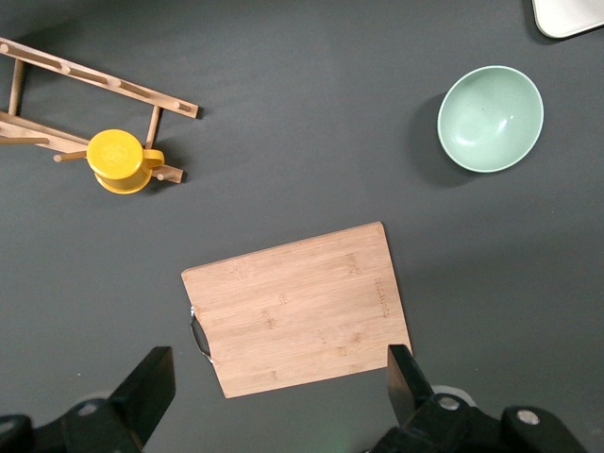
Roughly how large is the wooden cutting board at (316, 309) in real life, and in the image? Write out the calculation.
Real size ≈ 32.5 cm
Edge pixels: (206, 336), (398, 290)
Apparent size = √((398 − 206)² + (336 − 290)²) = 197 px
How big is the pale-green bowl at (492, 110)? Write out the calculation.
Real size ≈ 13.3 cm
Edge pixels: (455, 83), (526, 154)
Apparent size = √((526 − 455)² + (154 − 83)²) = 100 px
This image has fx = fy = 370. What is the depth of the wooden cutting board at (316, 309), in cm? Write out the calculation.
Distance from the camera = focal length × real size ÷ apparent size = 370 × 32.5 ÷ 197 = 61.0 cm
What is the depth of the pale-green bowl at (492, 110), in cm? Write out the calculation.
Distance from the camera = focal length × real size ÷ apparent size = 370 × 13.3 ÷ 100 = 49.2 cm
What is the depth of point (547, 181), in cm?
53.7
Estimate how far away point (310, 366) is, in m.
0.612
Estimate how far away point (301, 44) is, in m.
0.521
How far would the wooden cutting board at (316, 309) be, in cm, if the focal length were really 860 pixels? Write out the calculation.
Distance from the camera = focal length × real size ÷ apparent size = 860 × 32.5 ÷ 197 = 141.9 cm
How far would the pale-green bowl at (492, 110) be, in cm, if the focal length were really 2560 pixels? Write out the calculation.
Distance from the camera = focal length × real size ÷ apparent size = 2560 × 13.3 ÷ 100 = 340.5 cm
